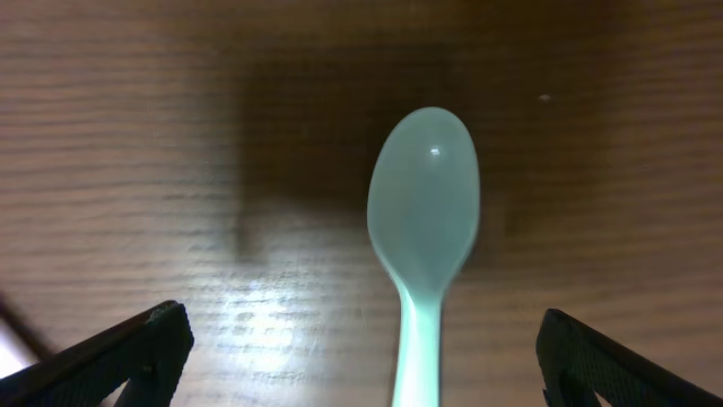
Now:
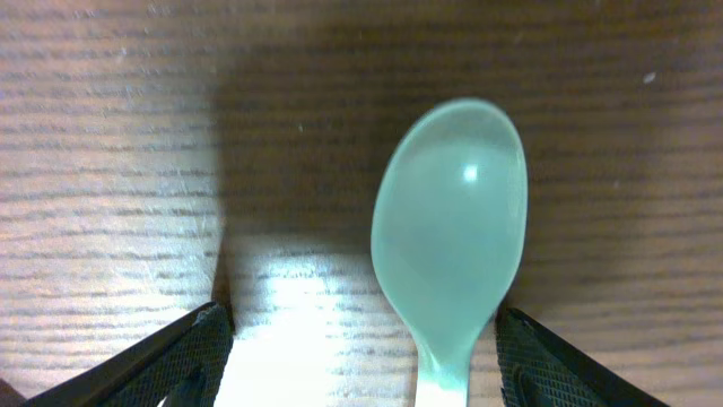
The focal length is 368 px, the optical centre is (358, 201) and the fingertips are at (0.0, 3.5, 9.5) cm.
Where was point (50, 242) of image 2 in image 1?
[109, 221]
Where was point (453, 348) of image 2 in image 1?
[427, 293]
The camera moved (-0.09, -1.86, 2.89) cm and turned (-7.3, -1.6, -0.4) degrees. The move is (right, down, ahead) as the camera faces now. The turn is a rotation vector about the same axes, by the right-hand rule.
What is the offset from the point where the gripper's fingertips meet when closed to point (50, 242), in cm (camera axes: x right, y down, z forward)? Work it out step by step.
Same point in image 1: (109, 221)
Lens distortion: small
Corrected for the turn = (109, 221) rotated by (7.3, 1.6, 0.4) degrees = (123, 172)
Parallax in x = 123 - 50 = 73 px
Pixels from centre = 123 - 358 = -235 px
Depth = (focal length * move right - pixels from centre * move ahead) / parallax = (368 * (-0.09) - (-235) * 2.89) / 73 = (-33.12 - (-679.15)) / 73 = 646.03 / 73 = 8.8 cm
Right of the camera = (x - centre x) * depth / focal length = (50 - 358) * 8.8 / 368 = -7.4 cm
Down from the camera = (y - centre y) * depth / focal length = (242 - 201) * 8.8 / 368 = 1.0 cm
Offset = (right, down, depth) - fingertips = (-7.4, 1.0, 8.8) - (0.0, 3.5, 9.5) = (-7.4, -2.5, -0.7) cm
Between the fingers? no
